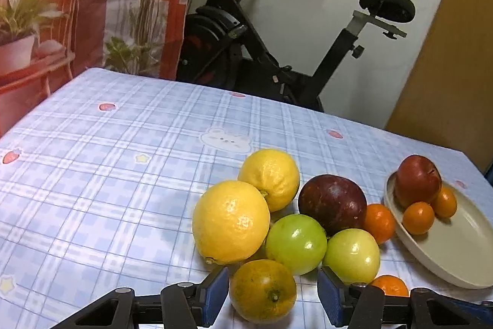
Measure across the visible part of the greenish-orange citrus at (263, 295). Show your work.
True span ≈ 4.1 cm
Edge pixels: (263, 259), (263, 324)
Span in pixels = 324 − 259 = 65 px
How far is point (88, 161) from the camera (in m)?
0.25
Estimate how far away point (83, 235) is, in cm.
19.4
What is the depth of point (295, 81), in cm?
107.3
